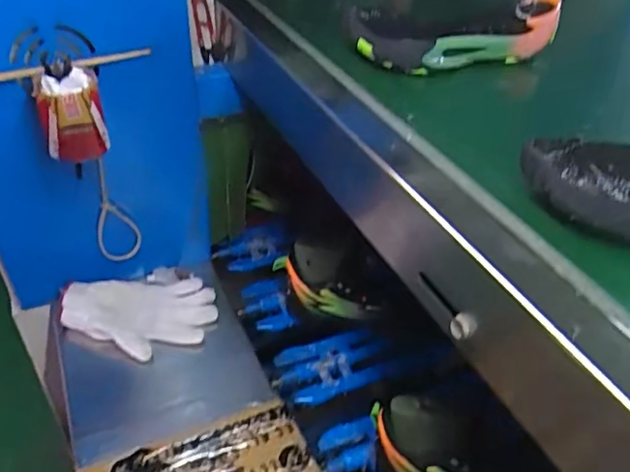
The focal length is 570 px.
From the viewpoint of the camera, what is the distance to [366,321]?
2.649 feet

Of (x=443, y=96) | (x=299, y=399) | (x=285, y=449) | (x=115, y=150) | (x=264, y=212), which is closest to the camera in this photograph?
(x=443, y=96)

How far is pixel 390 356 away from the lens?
31.75 inches

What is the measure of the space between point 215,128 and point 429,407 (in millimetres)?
470

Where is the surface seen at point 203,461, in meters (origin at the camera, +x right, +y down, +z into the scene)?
(-0.124, 0.252, 0.635)

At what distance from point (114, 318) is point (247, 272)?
0.242 m

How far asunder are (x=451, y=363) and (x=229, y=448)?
326 mm

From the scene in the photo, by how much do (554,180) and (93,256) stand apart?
64.3 centimetres

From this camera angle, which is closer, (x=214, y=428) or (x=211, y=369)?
(x=214, y=428)

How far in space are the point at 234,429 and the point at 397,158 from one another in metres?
0.398

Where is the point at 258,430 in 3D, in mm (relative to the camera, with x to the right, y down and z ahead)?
(-66, 229, 670)

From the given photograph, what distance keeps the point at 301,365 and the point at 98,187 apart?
0.358 meters

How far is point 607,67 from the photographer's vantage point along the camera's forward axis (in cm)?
106.1

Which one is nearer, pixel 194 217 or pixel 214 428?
pixel 214 428

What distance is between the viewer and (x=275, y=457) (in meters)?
0.645

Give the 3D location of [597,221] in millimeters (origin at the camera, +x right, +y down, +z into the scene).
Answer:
(176, -9, 356)

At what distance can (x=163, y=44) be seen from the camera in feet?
2.363

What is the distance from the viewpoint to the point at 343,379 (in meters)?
0.769

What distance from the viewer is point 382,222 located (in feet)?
2.212

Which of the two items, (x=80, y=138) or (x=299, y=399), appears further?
(x=299, y=399)

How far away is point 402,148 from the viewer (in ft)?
1.451

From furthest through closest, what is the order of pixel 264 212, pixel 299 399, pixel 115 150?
pixel 264 212, pixel 115 150, pixel 299 399

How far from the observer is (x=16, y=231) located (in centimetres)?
76.0
